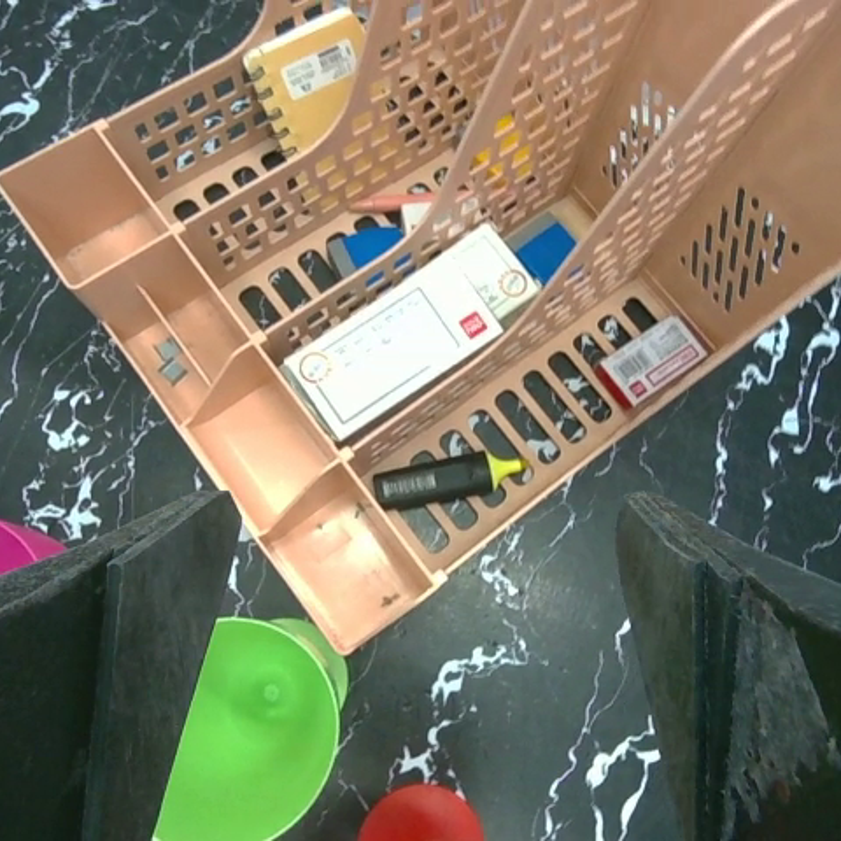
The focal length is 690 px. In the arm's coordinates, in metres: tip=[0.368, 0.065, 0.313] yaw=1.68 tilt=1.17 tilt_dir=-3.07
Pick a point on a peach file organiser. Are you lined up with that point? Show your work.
Peach file organiser: at (768, 184)
Where the gripper would land if lowered vertically: (394, 589)
Gap right in the picture ≈ 0.186 m
Gap up in the picture ≈ 0.194 m
Picture right, in the arm's axes = (cos(yaw), sin(yaw)) = (cos(1.68), sin(1.68)) = (-0.109, 0.994)
Picture up, in the arm's axes = (-sin(yaw), cos(yaw)) = (-0.994, -0.109)
Move = gap right × picture right + gap up × picture up = 0.186 × (-0.109, 0.994) + 0.194 × (-0.994, -0.109) = (-0.213, 0.164) m
Target = tip + move = (0.368, 0.065) + (-0.213, 0.164) = (0.155, 0.229) m
Length of the move = √((-0.213)² + 0.164²) = 0.269 m
Lined up (within 0.02 m)? 0.269 ≥ 0.02, so no
